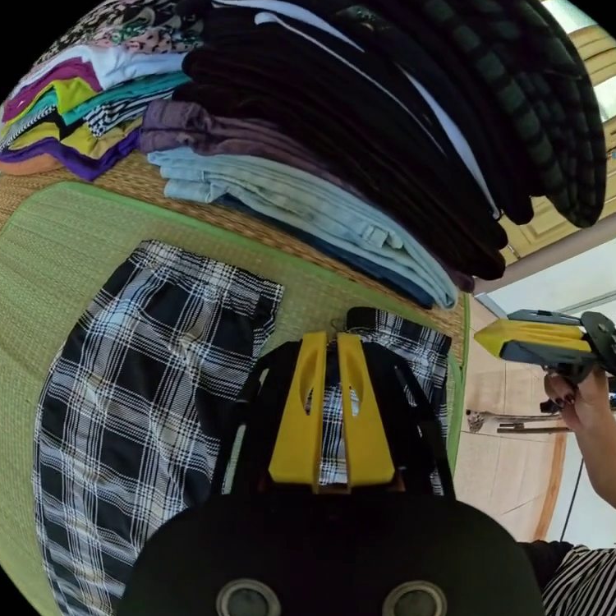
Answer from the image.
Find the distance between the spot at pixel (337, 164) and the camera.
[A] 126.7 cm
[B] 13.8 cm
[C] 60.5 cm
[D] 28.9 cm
B
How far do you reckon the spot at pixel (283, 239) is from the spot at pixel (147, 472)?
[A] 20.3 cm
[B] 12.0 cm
A
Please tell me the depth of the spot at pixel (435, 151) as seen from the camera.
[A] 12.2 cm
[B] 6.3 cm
A
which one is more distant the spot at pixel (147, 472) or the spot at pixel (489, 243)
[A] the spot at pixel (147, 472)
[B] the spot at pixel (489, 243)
B
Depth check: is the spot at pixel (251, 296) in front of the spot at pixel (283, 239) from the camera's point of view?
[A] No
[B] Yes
B
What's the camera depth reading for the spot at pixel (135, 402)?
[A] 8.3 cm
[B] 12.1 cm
B
